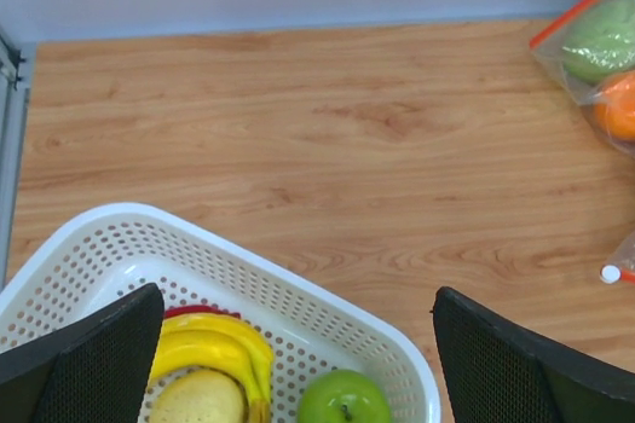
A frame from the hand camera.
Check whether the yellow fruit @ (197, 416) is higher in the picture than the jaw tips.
No.
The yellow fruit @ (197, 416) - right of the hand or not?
no
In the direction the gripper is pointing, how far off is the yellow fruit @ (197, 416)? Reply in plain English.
The forward offset of the yellow fruit @ (197, 416) from the gripper's fingertips along the gripper's pointing direction is 1.9 in.
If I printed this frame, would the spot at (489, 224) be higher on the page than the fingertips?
Yes.
